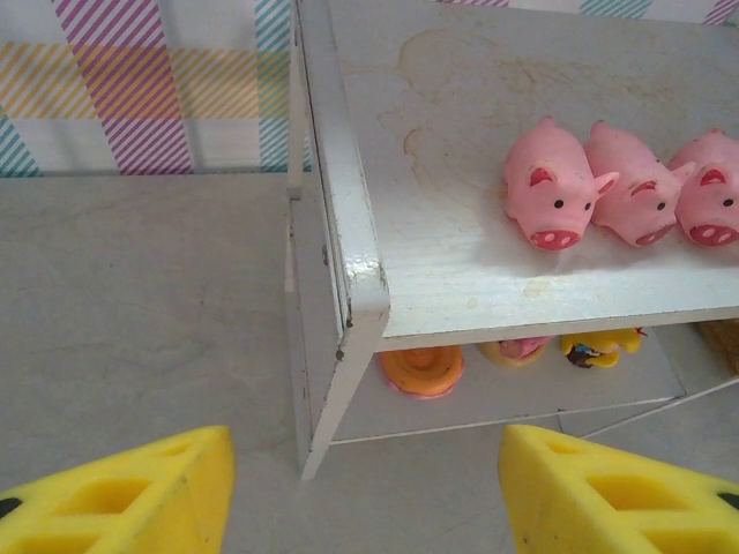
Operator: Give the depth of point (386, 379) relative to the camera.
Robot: Maybe 311 millimetres.
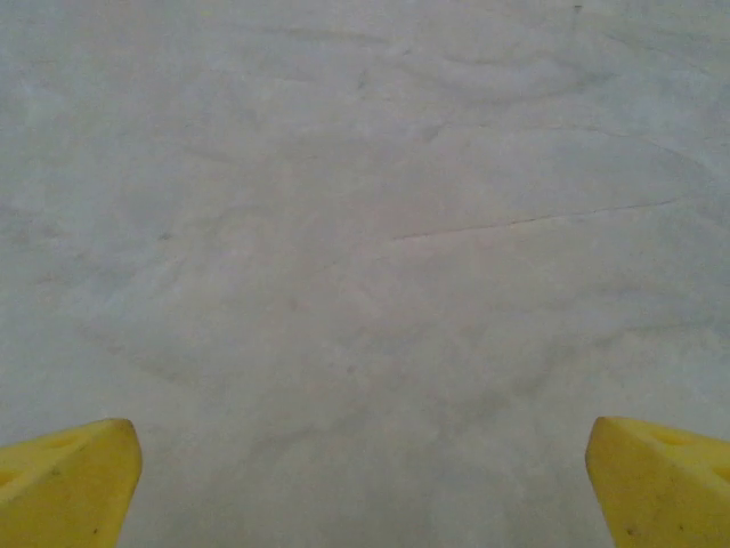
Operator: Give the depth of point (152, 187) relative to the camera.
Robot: Maybe 166 millimetres.
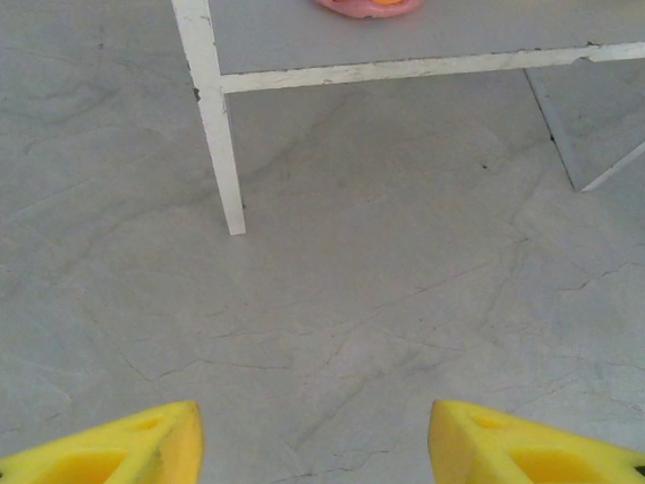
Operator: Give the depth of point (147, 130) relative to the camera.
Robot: Maybe 354 millimetres.
